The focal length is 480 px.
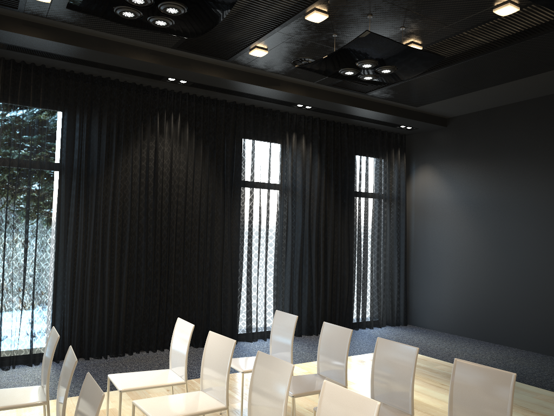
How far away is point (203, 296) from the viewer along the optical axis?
652 centimetres

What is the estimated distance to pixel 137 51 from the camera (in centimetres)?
546

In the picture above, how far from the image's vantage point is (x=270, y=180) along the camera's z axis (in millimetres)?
7182

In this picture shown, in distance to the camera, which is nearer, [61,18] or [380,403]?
[380,403]

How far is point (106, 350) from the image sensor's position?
19.0 feet

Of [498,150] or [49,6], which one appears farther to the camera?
[498,150]

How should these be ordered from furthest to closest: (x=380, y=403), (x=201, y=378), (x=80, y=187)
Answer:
1. (x=80, y=187)
2. (x=201, y=378)
3. (x=380, y=403)

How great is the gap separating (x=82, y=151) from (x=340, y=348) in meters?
4.02

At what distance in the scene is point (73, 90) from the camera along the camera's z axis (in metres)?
5.78

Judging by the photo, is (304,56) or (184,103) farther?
(184,103)

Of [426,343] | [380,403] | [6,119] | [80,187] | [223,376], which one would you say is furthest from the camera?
[426,343]

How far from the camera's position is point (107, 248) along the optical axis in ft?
19.3

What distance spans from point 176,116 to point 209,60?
3.31ft

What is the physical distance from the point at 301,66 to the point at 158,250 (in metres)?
2.97

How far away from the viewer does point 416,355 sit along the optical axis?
10.0ft

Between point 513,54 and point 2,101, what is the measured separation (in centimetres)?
578

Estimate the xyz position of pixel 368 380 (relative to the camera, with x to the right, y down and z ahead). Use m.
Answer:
(1.01, 1.90, 5.28)

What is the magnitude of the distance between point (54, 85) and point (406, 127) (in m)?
5.65

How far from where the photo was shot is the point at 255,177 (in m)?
7.14

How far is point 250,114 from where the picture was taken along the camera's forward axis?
23.2 ft

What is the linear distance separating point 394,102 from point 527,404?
4.54m

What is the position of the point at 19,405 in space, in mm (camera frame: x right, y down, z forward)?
(-1613, 1237, 3002)

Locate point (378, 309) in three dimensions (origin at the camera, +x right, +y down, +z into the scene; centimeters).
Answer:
(174, 173, 825)
